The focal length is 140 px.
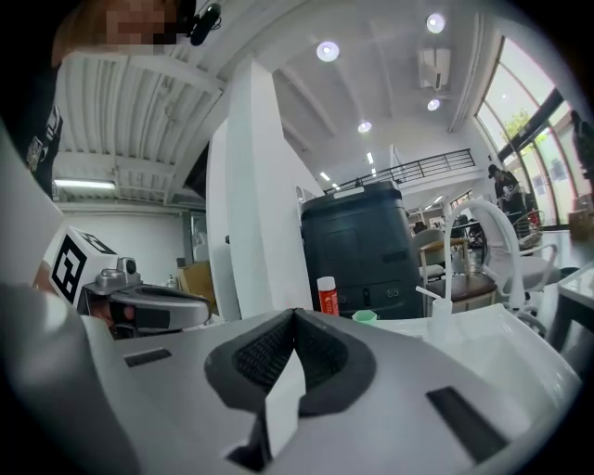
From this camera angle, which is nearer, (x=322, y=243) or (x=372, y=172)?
(x=322, y=243)

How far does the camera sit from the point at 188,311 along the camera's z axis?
0.094 metres

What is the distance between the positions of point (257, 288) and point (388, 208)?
618mm

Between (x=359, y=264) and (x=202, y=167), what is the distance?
244.8cm

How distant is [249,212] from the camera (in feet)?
1.534

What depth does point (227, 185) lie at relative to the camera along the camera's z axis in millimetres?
558

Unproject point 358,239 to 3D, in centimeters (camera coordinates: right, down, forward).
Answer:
(26.5, 0.5, 57.1)

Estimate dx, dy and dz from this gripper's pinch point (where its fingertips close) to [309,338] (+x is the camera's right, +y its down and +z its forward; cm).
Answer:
(1.5, 1.1, -2.7)

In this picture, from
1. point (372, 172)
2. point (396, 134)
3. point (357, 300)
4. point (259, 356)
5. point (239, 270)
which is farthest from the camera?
point (372, 172)

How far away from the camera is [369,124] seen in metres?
3.813

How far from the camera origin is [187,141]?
126.4 centimetres

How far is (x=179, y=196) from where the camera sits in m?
2.294

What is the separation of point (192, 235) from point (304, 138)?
16.175 feet

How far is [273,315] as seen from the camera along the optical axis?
0.303 feet

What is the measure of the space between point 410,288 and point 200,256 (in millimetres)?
2240

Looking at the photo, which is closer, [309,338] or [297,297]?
[309,338]

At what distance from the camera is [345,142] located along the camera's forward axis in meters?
4.612

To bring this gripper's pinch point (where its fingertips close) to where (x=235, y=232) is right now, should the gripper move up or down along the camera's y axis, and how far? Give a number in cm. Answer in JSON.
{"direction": "up", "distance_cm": 7.7}

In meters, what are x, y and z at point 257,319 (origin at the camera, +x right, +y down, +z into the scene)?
(-0.026, 0.053, 0.083)

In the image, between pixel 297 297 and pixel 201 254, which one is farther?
pixel 201 254

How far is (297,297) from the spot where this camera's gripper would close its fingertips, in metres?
0.451

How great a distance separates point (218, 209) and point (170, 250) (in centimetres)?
262.8

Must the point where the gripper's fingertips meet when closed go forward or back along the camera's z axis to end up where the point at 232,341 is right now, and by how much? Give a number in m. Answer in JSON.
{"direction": "back", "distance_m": 0.054}

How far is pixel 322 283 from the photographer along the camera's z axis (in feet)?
1.433

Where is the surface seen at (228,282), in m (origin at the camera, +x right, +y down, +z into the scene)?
(-0.617, 0.398, 1.170)

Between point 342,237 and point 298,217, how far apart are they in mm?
221

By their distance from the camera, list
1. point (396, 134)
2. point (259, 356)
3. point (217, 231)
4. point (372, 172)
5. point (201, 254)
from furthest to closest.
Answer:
point (372, 172)
point (396, 134)
point (201, 254)
point (217, 231)
point (259, 356)
